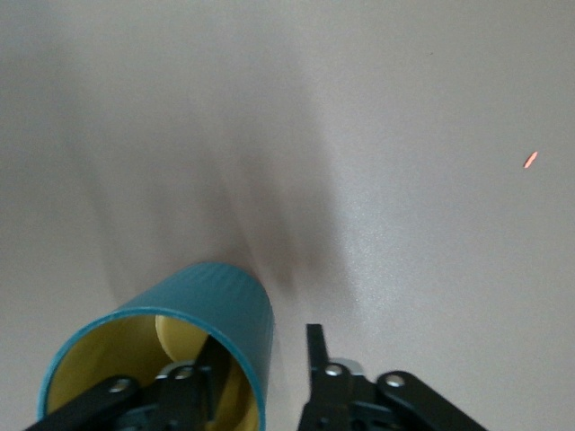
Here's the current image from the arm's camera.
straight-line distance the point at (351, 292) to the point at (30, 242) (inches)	7.8
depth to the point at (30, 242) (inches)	8.3
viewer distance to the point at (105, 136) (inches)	8.1
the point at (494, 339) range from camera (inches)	8.2
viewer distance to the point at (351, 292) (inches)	8.2
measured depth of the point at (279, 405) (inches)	8.4
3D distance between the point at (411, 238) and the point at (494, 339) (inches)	3.1
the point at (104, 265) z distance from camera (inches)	8.3
